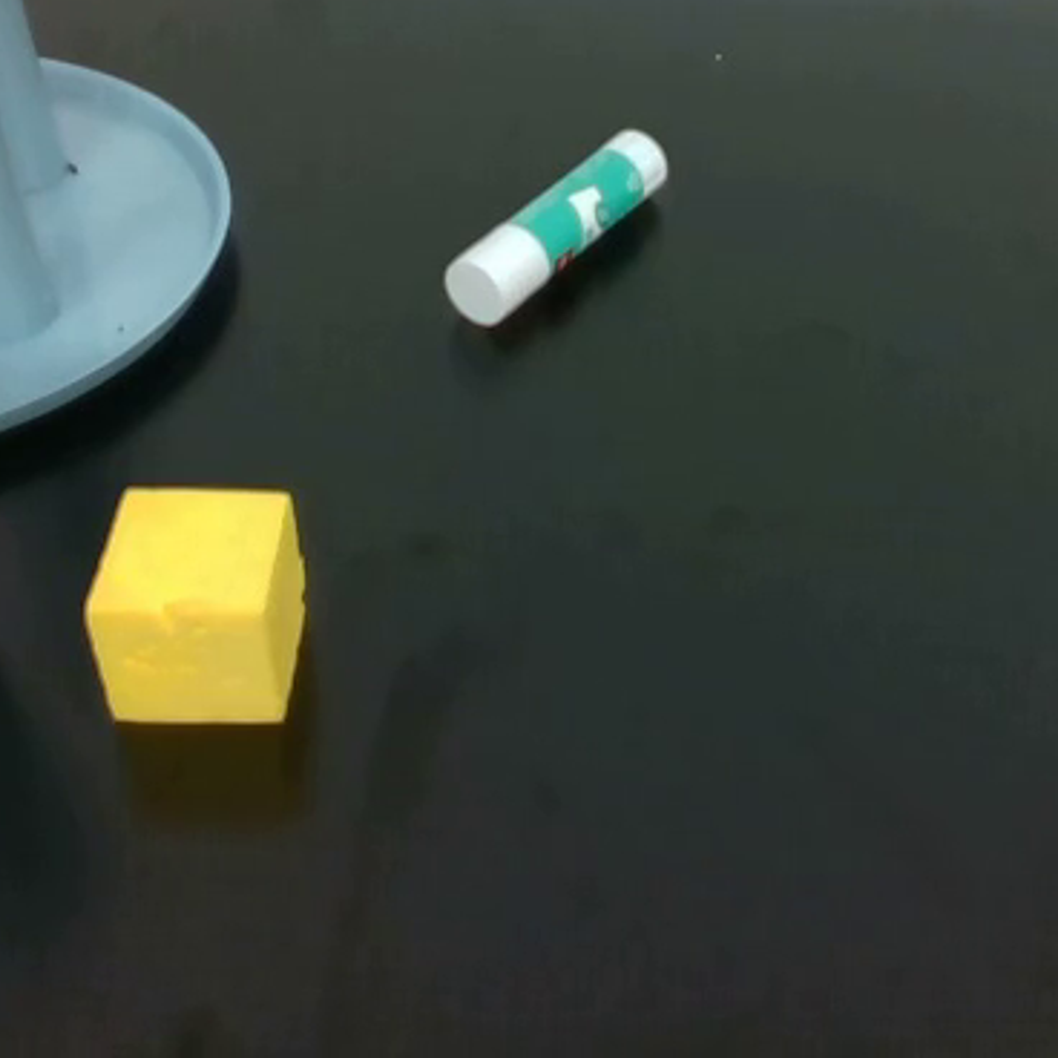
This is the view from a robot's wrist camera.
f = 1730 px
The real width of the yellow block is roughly 4.2 cm.
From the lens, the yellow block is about 31.5 cm away.
